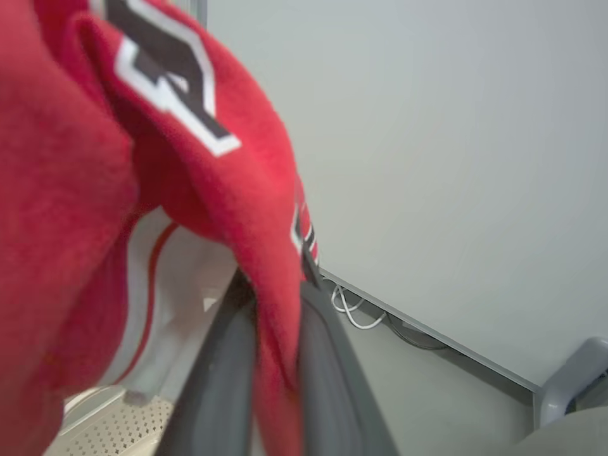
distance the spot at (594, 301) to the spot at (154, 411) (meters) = 0.727
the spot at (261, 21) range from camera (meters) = 0.651
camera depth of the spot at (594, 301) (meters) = 0.522
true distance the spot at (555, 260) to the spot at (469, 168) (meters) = 0.205
